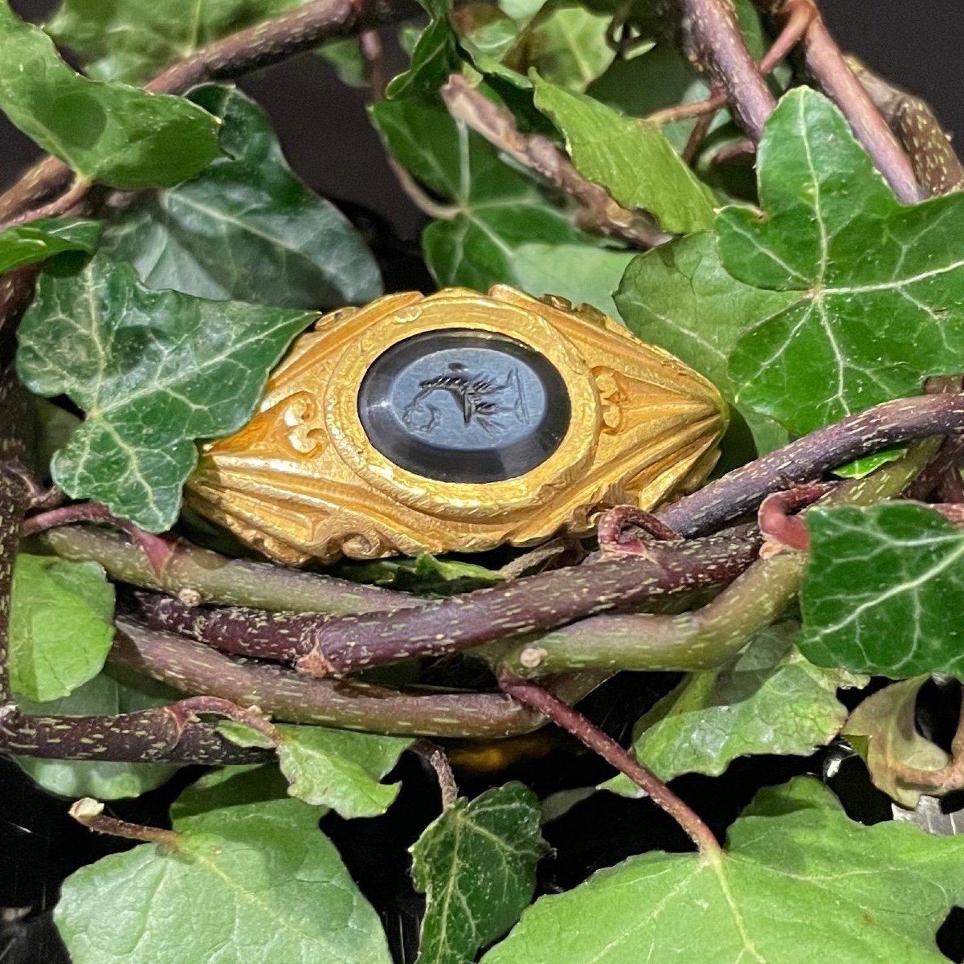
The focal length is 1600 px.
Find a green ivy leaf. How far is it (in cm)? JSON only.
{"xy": [145, 379], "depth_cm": 9.1}
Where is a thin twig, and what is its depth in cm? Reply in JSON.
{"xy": [459, 609], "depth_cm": 8.5}
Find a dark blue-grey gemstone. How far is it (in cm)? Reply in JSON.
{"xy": [464, 406], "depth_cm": 9.4}
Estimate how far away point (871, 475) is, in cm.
8.9
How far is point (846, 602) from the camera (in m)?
0.080
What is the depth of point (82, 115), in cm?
9.0
